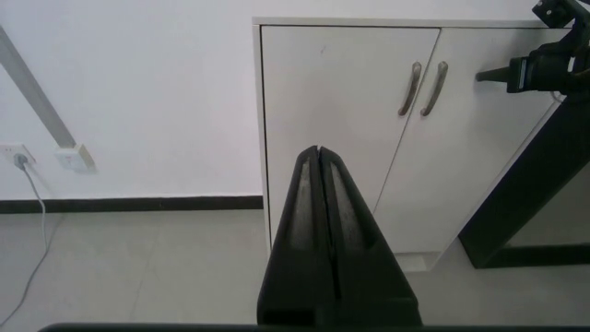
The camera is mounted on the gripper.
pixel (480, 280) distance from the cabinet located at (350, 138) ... 70 cm
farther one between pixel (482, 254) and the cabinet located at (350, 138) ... Pixel (482, 254)
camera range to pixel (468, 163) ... 55 cm
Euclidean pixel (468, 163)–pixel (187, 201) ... 77 cm
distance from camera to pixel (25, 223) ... 94 cm
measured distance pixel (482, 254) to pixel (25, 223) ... 137 cm
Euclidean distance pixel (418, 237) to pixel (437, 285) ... 23 cm
